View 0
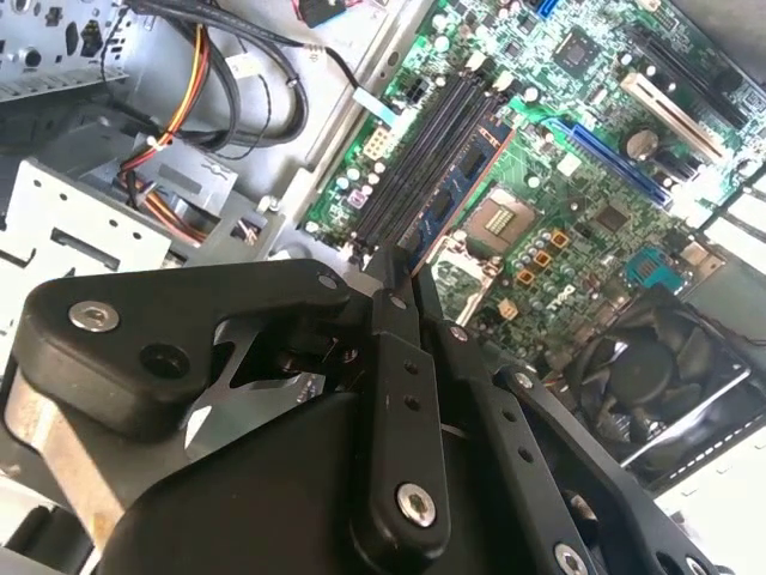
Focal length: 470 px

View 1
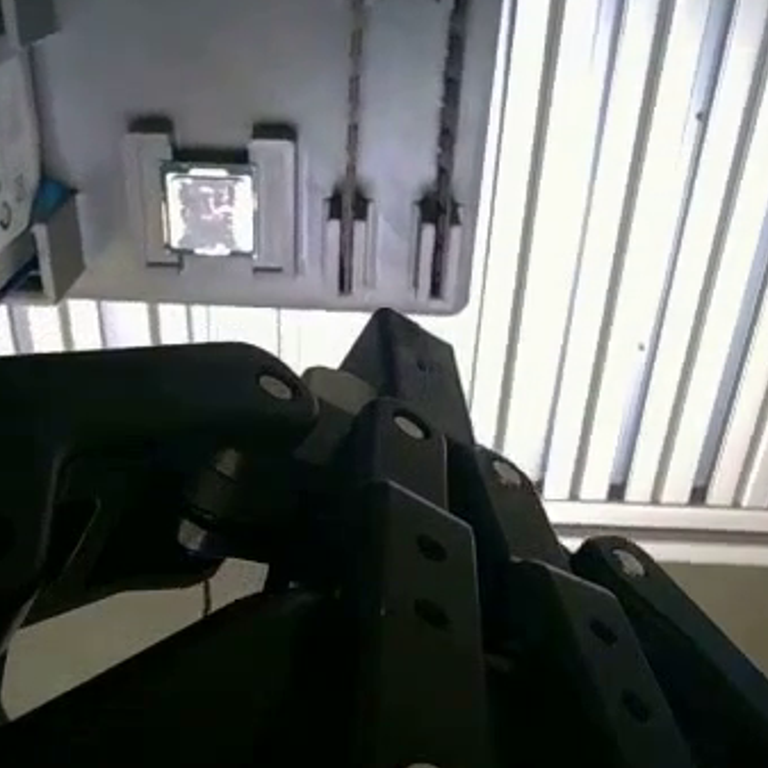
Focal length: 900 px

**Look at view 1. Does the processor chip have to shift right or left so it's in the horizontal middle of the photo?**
Right

